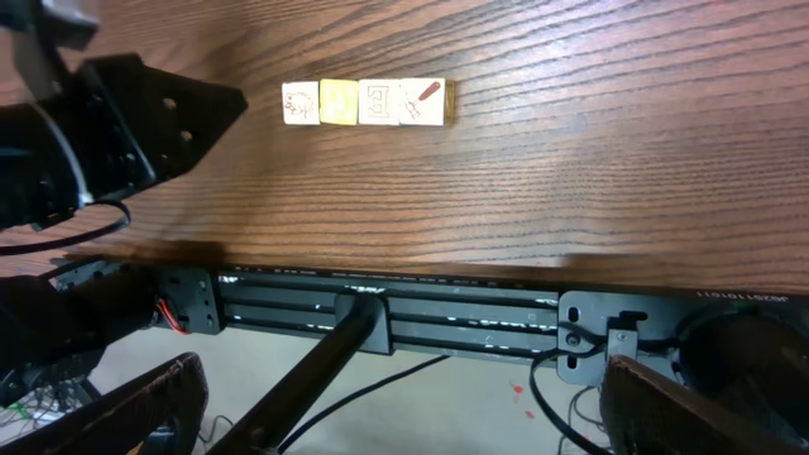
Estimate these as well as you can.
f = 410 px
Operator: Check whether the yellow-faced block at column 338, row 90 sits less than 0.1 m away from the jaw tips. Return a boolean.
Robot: False
